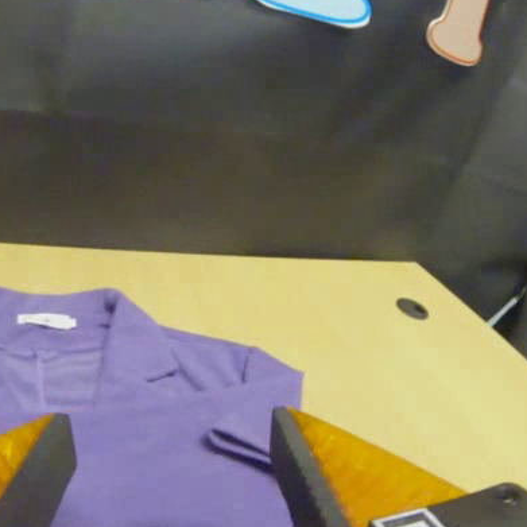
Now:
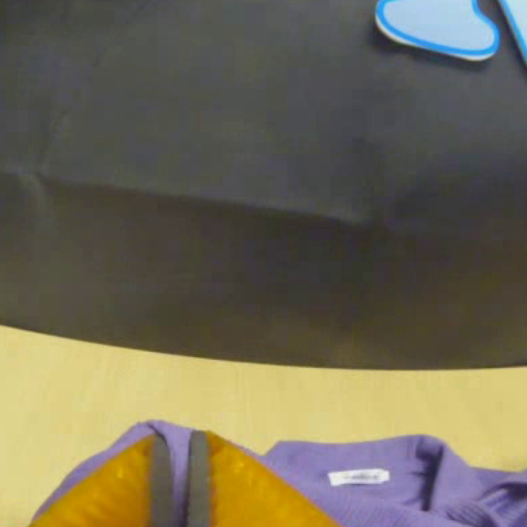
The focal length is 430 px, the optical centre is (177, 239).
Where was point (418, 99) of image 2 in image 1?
[94, 18]
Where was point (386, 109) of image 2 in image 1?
[65, 29]
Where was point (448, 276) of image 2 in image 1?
[138, 160]
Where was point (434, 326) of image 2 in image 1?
[139, 207]
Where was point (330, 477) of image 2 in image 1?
[18, 318]
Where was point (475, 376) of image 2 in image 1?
[197, 256]
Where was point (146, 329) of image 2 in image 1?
out of view
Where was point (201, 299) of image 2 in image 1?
out of view
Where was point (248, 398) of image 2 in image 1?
out of view
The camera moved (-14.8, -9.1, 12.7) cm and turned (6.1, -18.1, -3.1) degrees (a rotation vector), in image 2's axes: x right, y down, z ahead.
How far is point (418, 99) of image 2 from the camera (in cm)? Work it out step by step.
Same point in image 1: (94, 18)
Lens distortion: too large to triangulate
Depth by eye ≈ 31.1 cm
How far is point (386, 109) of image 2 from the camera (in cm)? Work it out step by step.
Same point in image 1: (65, 29)
Lens distortion: too large to triangulate
Depth by eye ≈ 31.8 cm
